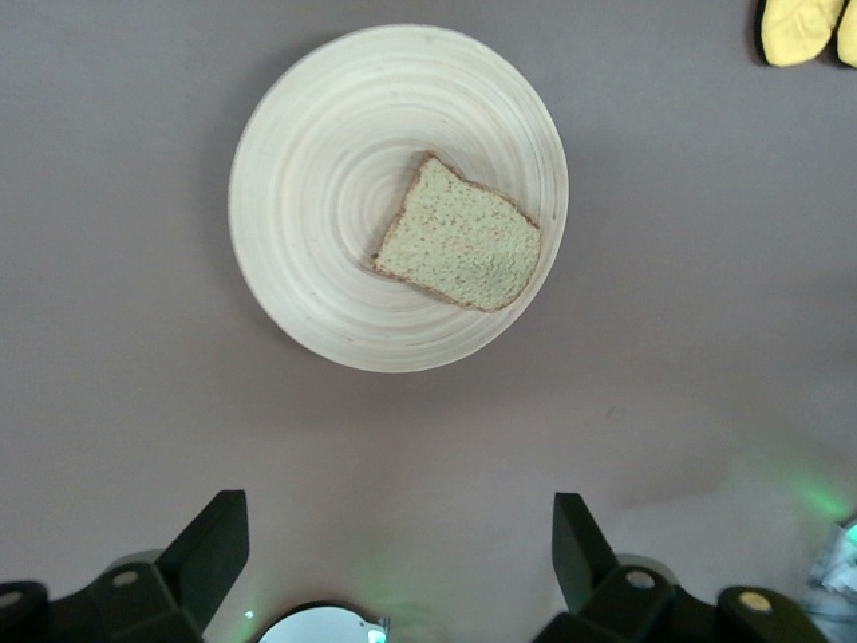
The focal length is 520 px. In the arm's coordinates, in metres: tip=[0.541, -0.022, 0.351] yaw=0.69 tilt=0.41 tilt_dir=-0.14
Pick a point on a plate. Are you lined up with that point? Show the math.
Plate: pixel (323, 268)
Going straight down, the gripper lands at: (314, 262)
Gap right in the picture ≈ 0.008 m
Gap up in the picture ≈ -0.008 m
Picture right, in the arm's axes = (cos(yaw), sin(yaw)) = (cos(0.69), sin(0.69)) = (0.771, 0.637)
Picture up, in the arm's axes = (-sin(yaw), cos(yaw)) = (-0.637, 0.771)
Move = gap right * picture right + gap up * picture up = 0.008 * (0.771, 0.637) + (-0.008) * (-0.637, 0.771) = (0.011, -0.001) m
New position = tip + move = (0.541, -0.022) + (0.011, -0.001) = (0.552, -0.023) m
Length of the move = sqrt(0.011^2 + (-0.001)^2) = 0.011 m
Lined up (within 0.02 m)? 0.011 < 0.02, so yes
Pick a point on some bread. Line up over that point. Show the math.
Bread: pixel (459, 248)
Going straight down, the gripper lands at: (314, 262)
Gap right in the picture ≈ 0.133 m
Gap up in the picture ≈ 0.006 m
Picture right, in the arm's axes = (cos(yaw), sin(yaw)) = (cos(0.69), sin(0.69)) = (0.771, 0.637)
Picture up, in the arm's axes = (-sin(yaw), cos(yaw)) = (-0.637, 0.771)
Move = gap right * picture right + gap up * picture up = 0.133 * (0.771, 0.637) + 0.006 * (-0.637, 0.771) = (0.099, 0.089) m
New position = tip + move = (0.541, -0.022) + (0.099, 0.089) = (0.640, 0.067) m
Length of the move = sqrt(0.099^2 + 0.089^2) = 0.133 m
Already lined up (within 0.02 m)? 0.133 >= 0.02, so no
